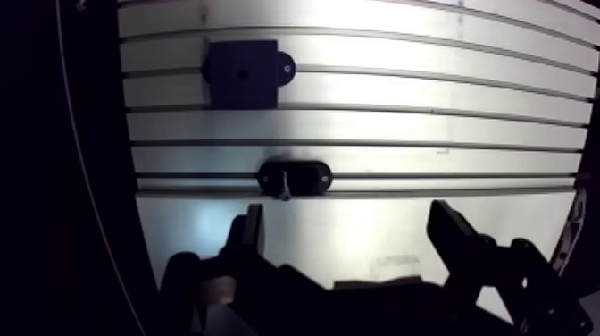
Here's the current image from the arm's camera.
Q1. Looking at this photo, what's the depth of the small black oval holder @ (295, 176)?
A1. 47.3 centimetres

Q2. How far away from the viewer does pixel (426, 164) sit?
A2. 48.1 centimetres

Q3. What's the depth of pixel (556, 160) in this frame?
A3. 48.1 centimetres

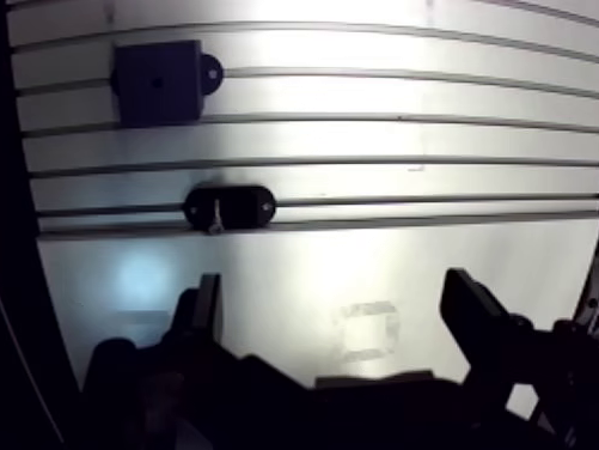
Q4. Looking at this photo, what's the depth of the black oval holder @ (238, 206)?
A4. 51.0 centimetres

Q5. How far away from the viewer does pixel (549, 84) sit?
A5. 51.6 centimetres

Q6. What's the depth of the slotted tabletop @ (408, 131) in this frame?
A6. 51.3 centimetres

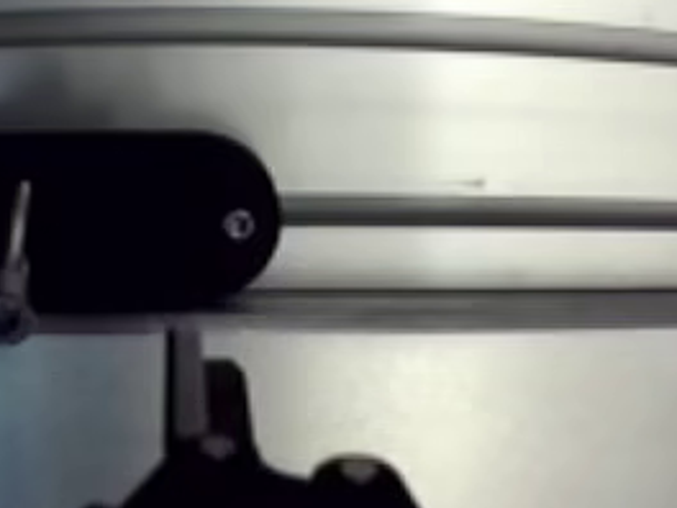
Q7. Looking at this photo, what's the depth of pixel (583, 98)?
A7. 26.7 centimetres

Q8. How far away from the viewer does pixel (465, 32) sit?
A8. 25.8 centimetres

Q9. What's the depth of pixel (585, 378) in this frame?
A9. 29.2 centimetres

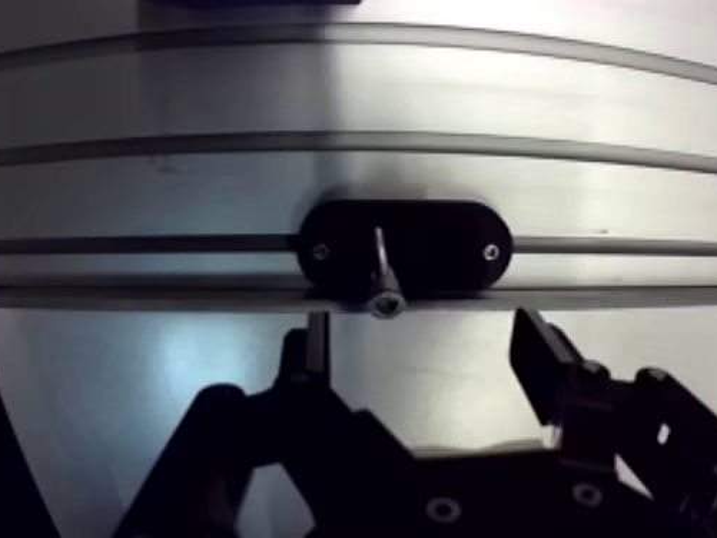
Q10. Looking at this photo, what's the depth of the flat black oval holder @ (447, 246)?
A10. 25.7 centimetres

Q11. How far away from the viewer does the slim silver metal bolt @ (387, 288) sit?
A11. 21.9 centimetres

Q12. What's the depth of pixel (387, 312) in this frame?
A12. 22.2 centimetres

